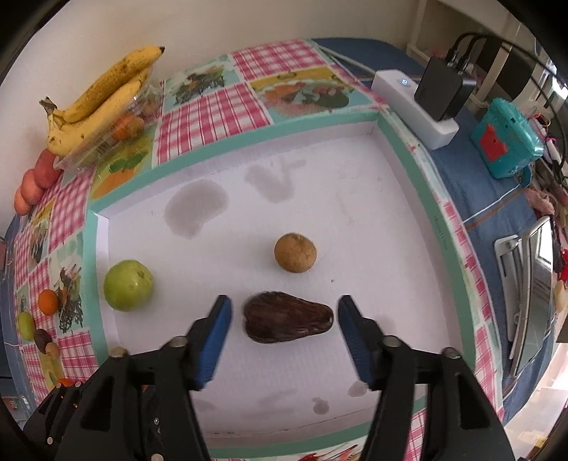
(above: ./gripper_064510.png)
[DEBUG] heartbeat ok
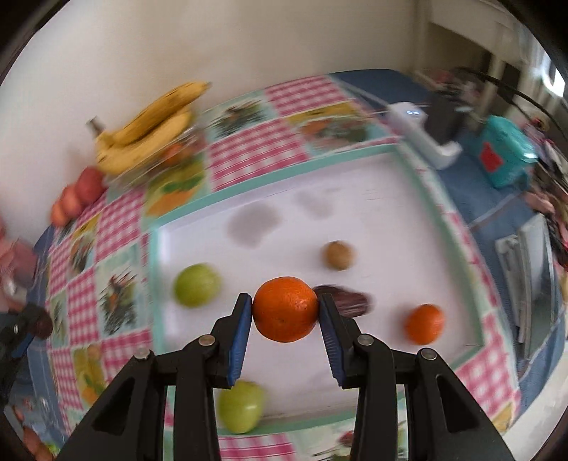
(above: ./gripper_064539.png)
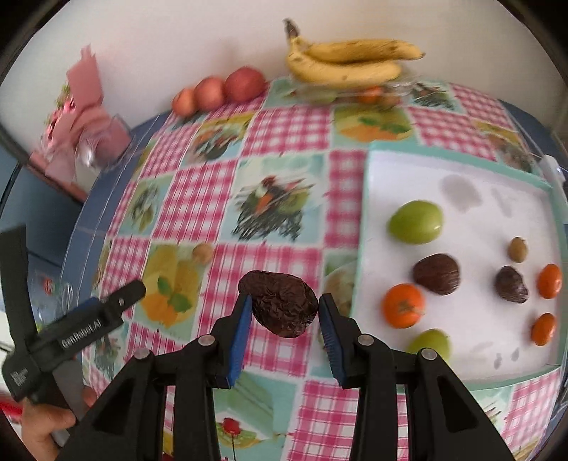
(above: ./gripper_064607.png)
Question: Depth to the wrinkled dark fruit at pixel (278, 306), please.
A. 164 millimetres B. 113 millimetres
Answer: B. 113 millimetres

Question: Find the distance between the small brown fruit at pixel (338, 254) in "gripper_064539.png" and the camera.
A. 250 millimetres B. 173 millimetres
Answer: B. 173 millimetres

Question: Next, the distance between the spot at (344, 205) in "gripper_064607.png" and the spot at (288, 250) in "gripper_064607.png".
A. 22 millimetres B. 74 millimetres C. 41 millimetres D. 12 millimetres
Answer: B. 74 millimetres

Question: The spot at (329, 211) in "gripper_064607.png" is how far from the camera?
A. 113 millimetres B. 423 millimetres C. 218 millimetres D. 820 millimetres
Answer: C. 218 millimetres

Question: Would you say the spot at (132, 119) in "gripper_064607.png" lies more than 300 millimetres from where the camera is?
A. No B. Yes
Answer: B. Yes

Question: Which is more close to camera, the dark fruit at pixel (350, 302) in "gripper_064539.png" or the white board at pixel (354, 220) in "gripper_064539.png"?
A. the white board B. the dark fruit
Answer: B. the dark fruit

